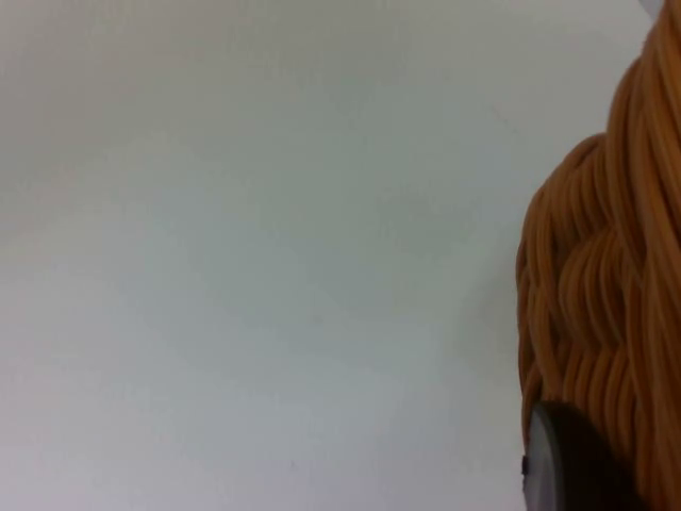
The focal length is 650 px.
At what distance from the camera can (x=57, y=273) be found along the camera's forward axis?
1.014 feet

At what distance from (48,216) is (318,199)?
0.460 feet

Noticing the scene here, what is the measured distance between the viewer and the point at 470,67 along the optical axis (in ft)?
1.43

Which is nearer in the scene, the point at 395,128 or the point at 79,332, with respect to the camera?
the point at 79,332

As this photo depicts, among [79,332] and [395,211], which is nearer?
[79,332]

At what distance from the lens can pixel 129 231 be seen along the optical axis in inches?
12.82

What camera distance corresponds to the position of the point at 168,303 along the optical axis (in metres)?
0.33

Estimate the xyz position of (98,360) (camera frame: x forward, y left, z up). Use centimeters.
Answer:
(31.1, 11.7, -4.4)

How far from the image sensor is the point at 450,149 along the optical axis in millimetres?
417

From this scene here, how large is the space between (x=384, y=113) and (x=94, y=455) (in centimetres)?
24.8

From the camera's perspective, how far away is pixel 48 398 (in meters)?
0.30

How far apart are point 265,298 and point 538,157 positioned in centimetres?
22.1

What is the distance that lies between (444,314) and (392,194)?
80 mm

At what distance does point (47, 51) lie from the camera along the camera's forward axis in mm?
322

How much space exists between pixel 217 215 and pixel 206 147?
0.04 metres

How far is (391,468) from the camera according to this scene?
0.37 m

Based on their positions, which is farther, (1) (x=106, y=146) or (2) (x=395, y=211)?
(2) (x=395, y=211)

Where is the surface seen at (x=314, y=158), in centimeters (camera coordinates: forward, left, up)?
(37.5, 1.7, 6.3)

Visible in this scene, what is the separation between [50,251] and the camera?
30.9cm

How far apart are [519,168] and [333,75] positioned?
0.14 meters

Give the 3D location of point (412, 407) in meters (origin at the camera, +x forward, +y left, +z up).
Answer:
(0.378, -0.039, -0.081)
